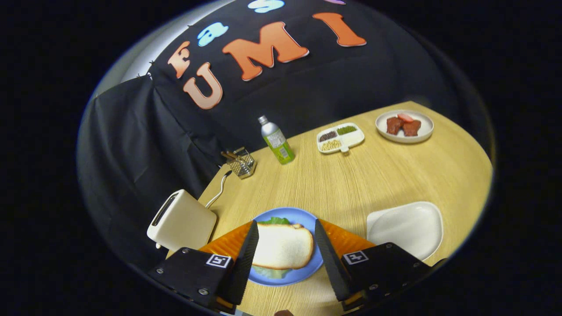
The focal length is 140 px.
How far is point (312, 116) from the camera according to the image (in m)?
0.659

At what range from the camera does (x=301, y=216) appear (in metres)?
0.270

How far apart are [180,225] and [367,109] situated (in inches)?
33.78

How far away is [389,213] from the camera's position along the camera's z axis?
7.04 inches

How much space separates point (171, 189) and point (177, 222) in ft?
2.380

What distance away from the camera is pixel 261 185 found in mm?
468

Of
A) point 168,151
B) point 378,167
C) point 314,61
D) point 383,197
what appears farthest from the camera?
point 168,151

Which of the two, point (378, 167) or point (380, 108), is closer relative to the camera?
point (378, 167)

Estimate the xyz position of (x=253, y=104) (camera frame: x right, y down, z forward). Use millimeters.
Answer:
(-163, -355, 687)

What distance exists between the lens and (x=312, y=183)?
0.361 meters

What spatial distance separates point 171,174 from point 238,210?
78.5cm

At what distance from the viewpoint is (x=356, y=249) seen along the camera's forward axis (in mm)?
76

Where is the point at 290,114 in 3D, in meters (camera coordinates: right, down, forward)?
(0.025, -0.282, 0.680)

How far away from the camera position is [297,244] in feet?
0.676

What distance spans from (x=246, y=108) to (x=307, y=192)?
62.4cm

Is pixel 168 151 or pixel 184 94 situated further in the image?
pixel 168 151

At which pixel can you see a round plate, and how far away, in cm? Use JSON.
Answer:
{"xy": [303, 217], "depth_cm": 26.6}

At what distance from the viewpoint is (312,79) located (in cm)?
52.7
